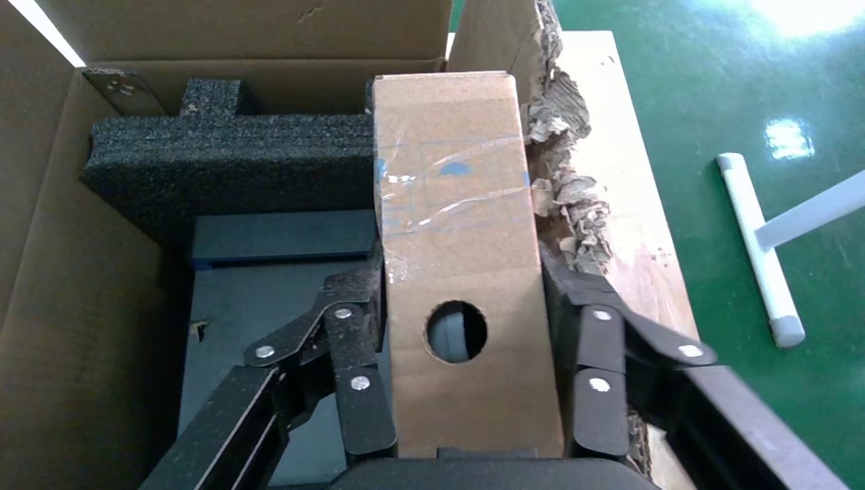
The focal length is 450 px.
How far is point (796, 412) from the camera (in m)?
1.140
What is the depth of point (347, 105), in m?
0.381
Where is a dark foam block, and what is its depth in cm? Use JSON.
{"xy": [208, 162], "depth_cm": 31.7}
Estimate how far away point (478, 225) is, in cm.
13.9
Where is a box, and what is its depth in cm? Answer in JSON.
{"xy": [91, 344], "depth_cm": 32.5}
